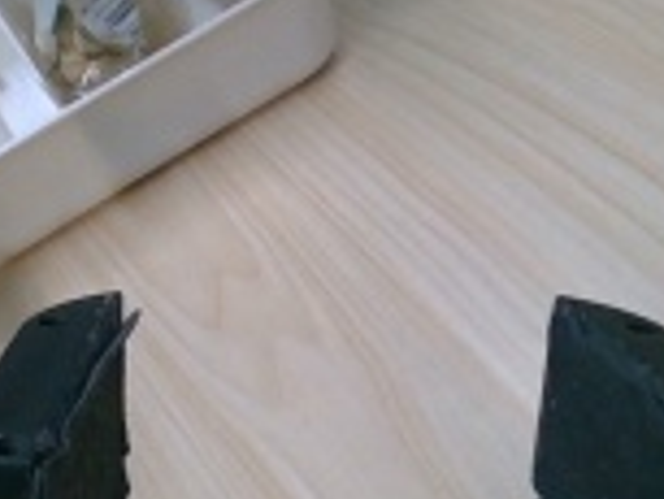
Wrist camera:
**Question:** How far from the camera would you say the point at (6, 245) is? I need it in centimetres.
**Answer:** Roughly 34.7 centimetres.

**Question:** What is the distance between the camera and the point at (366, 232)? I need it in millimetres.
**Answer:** The depth is 316 millimetres.

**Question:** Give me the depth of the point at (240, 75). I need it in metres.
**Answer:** Depth: 0.356 metres.

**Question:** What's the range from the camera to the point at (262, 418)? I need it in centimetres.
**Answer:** Its depth is about 27.6 centimetres.

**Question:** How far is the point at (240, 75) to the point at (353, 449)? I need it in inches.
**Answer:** Straight line: 6.2 inches.

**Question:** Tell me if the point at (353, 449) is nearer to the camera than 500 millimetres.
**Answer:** yes

